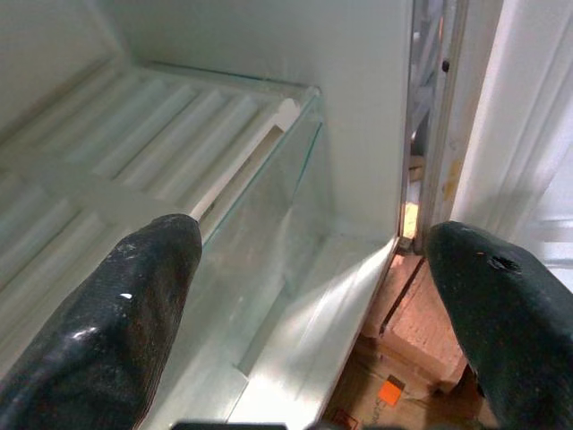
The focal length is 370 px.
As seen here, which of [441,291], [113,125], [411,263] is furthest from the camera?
[411,263]

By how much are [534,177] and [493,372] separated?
9.42 inches

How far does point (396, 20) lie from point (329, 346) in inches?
13.11

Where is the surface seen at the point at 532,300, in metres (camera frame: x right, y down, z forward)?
(0.043, 0.015, 0.063)

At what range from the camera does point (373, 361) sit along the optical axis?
62.1cm

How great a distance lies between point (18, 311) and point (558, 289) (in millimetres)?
258

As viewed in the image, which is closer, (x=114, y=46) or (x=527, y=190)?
(x=527, y=190)

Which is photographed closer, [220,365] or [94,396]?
[94,396]

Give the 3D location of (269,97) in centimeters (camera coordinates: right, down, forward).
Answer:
(-1.6, -9.8, 29.9)

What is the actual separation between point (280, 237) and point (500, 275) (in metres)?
0.325

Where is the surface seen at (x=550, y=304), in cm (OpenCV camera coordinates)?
(4.5, 1.5, 6.1)

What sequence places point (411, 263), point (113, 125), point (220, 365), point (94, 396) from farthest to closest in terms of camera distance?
point (411, 263) > point (220, 365) > point (113, 125) > point (94, 396)

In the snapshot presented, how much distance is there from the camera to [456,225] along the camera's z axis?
0.090 metres

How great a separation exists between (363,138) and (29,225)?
0.292 metres

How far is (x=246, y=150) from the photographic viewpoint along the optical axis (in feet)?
0.876

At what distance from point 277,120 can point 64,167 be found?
6.71 inches

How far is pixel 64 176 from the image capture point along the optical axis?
27.3 cm

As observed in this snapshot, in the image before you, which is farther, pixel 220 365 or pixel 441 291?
pixel 220 365

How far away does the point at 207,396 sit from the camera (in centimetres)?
35.3

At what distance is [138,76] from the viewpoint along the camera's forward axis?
36.0cm

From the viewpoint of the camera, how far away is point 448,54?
264mm

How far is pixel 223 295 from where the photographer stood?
32.9 cm

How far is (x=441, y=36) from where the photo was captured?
0.843ft
